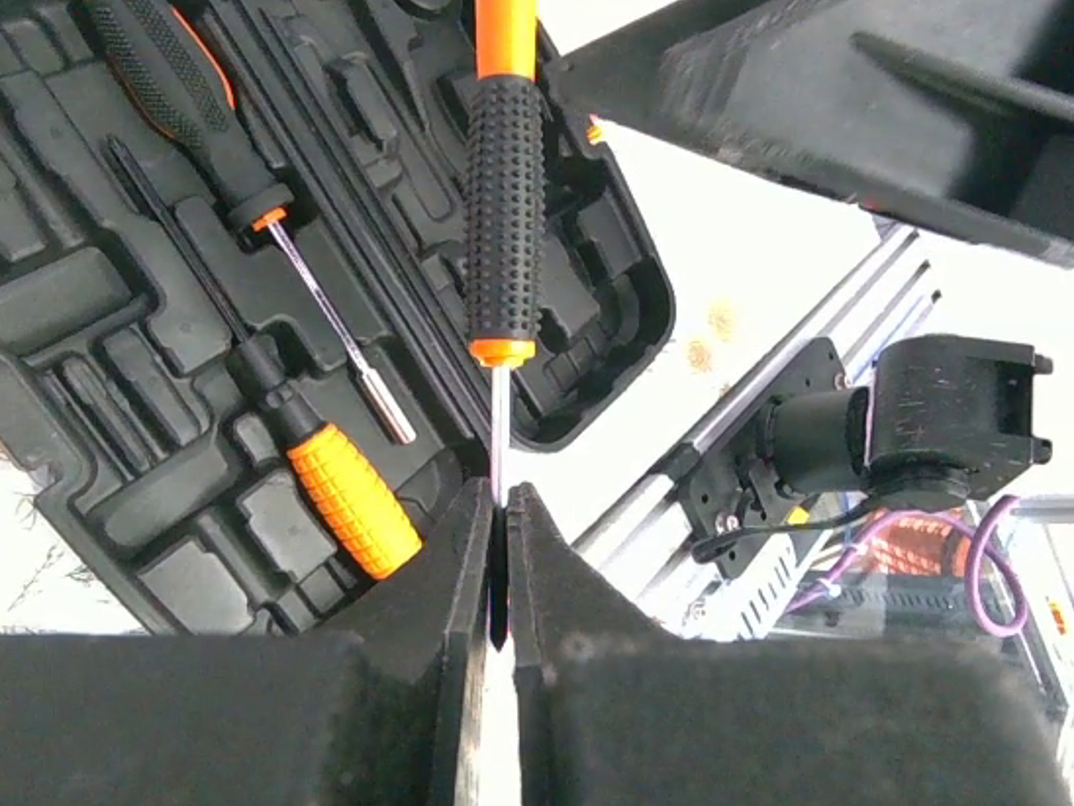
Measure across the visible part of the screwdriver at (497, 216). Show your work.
Physical span: about 1.2 cm
Edge pixels: (467, 216), (543, 216)
Apparent span = 543 - 467 = 76 px
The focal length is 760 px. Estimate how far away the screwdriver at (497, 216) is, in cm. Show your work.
Distance = focal length * physical span / apparent span = 760 * 1.2 / 76 = 12.0 cm
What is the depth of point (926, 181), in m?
0.139
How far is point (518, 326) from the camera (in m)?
0.121
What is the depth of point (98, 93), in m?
0.260
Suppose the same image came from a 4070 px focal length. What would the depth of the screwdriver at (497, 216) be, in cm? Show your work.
Distance = focal length * physical span / apparent span = 4070 * 1.2 / 76 = 64.3 cm
